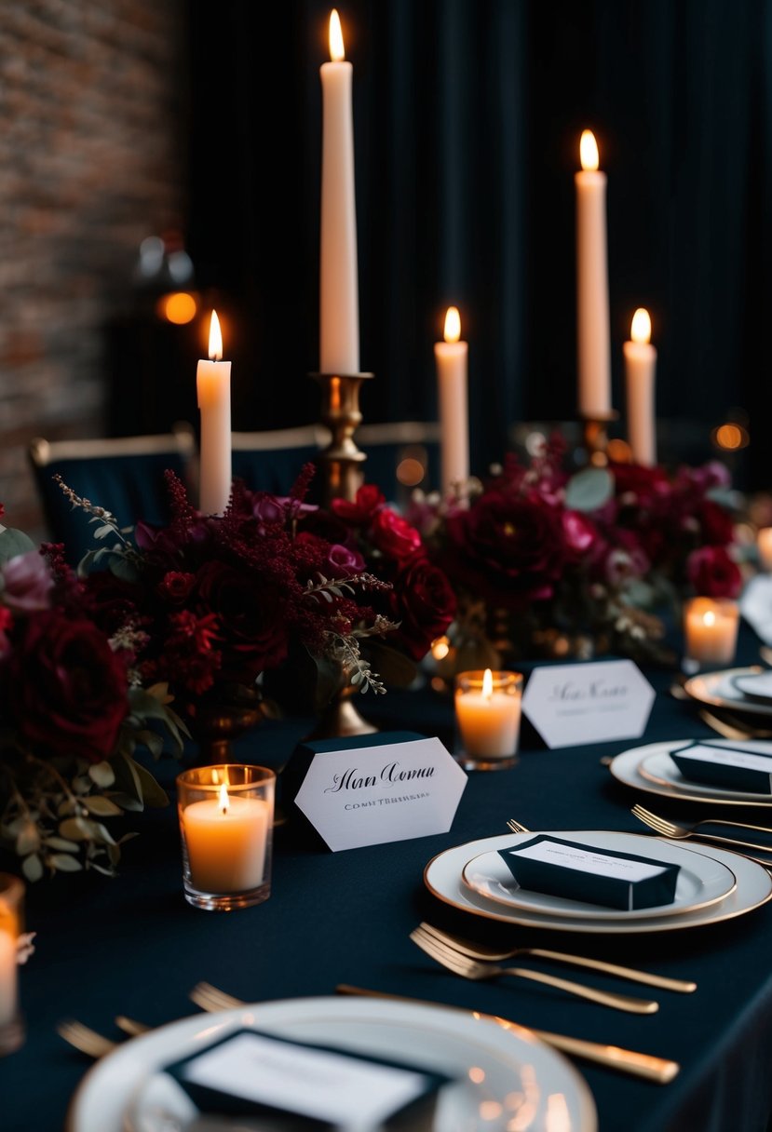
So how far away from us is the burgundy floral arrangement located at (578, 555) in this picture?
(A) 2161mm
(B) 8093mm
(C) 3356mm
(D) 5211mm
A
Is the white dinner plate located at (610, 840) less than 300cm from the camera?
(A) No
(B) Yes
B
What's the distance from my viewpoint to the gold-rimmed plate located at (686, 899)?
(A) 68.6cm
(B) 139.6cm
B
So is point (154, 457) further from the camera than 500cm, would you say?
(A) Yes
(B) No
B
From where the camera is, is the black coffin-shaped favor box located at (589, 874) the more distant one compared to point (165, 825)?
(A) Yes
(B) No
B
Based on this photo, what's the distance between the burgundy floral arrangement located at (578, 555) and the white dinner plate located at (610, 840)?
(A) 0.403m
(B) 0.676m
B
